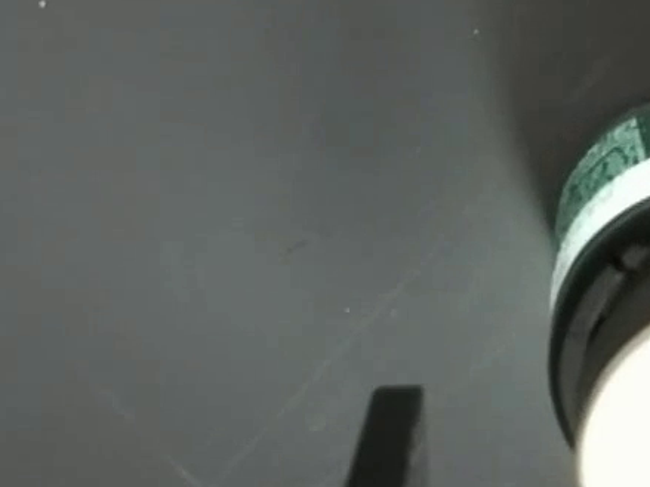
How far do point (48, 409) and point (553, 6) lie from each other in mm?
173

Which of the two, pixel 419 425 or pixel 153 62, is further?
pixel 153 62

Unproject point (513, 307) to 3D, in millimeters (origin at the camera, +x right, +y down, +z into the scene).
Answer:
(48, 16, 274)

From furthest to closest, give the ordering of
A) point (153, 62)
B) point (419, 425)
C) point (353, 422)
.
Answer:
point (353, 422) > point (153, 62) > point (419, 425)

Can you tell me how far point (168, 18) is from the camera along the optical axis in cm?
26.7

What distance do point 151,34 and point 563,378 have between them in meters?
0.141

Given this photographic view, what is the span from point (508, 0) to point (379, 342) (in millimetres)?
93

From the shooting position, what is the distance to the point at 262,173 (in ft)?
0.903

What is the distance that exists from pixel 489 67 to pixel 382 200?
0.043m

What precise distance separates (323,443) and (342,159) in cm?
8.1

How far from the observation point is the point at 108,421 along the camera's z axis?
309 millimetres

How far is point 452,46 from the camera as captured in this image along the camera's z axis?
255 millimetres

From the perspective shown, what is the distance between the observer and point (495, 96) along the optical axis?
0.256m

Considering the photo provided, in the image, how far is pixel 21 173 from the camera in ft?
0.946

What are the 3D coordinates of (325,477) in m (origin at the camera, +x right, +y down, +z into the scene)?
(0.000, 0.065, 0.303)

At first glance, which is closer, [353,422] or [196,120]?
[196,120]

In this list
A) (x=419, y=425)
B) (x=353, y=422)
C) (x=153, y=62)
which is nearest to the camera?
(x=419, y=425)

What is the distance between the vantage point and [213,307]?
0.291 meters

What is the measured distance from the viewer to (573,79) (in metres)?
0.251

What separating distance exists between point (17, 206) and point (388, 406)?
170 mm

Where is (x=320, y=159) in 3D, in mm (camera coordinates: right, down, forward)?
(0, -20, 271)

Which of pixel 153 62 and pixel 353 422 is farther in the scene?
pixel 353 422

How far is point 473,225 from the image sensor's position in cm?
26.8
